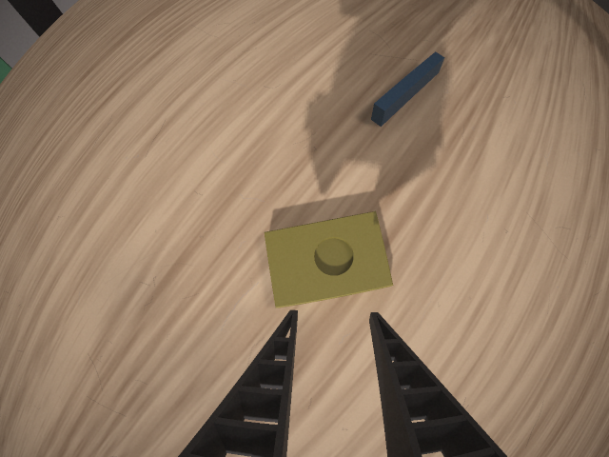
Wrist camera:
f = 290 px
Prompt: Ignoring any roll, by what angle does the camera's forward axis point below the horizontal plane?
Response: Approx. 74°

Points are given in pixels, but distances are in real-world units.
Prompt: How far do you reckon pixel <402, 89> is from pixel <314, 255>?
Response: Approx. 0.120 m

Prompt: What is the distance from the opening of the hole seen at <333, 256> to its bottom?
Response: Approx. 0.004 m

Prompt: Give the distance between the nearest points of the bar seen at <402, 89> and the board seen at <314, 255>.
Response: Approx. 0.063 m

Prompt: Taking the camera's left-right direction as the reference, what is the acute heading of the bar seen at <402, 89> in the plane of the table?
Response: Approx. 45°

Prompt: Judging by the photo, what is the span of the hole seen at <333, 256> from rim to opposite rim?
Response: Approx. 0.020 m

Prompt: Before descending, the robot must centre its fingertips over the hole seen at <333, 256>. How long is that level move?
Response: Approx. 0.029 m

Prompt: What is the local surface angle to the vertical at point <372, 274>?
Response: Approx. 90°

